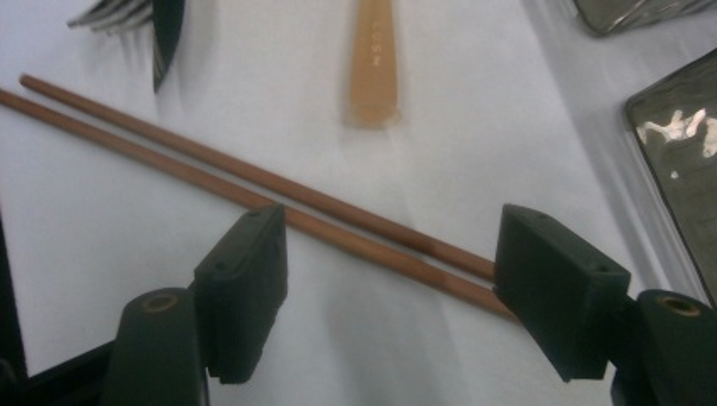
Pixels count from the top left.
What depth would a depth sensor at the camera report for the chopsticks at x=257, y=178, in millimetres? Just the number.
135
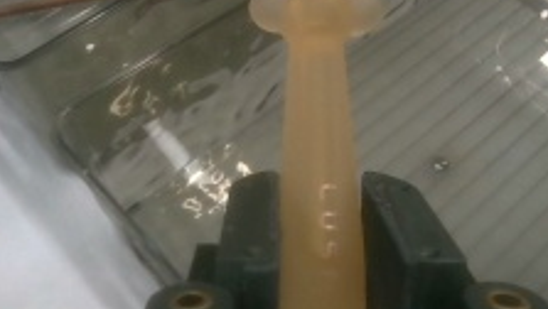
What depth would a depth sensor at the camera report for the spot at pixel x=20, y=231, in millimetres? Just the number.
227
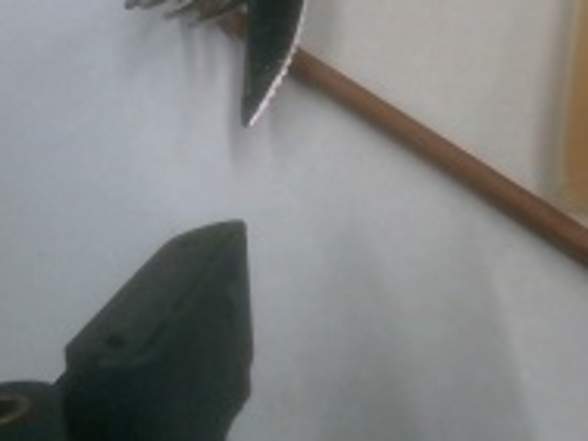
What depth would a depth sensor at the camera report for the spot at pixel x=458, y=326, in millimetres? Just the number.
138
